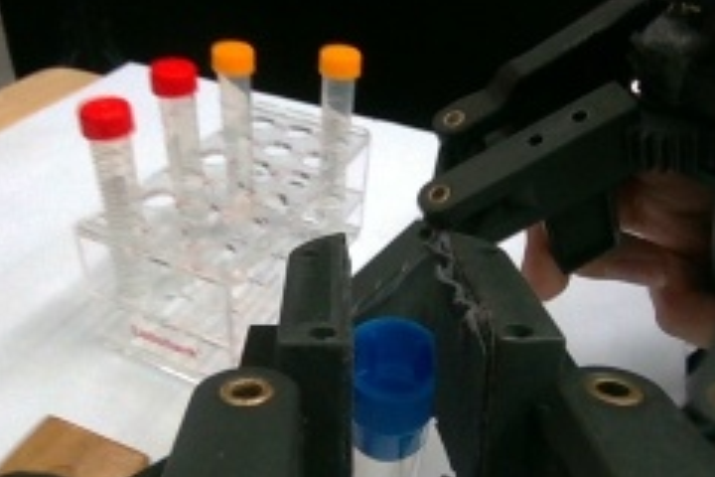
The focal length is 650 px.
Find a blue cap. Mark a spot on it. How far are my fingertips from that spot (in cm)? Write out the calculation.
Where the fingertips would meet: pixel (385, 312), depth ≈ 11.4 cm
Blue cap: pixel (394, 344), depth ≈ 9.5 cm
Ahead = object depth - fingertip depth = 9.5 - 11.4 = -1.9 cm
Right of the fingertips ≈ 0.0 cm
Down from the fingertips ≈ 0.4 cm
Total distance = √(ahead² + right² + down²) = √((-1.9)² + 0.0² + 0.4²) = 1.9 cm
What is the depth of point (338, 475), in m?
0.082
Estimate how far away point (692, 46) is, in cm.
13.4
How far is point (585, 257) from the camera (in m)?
0.181
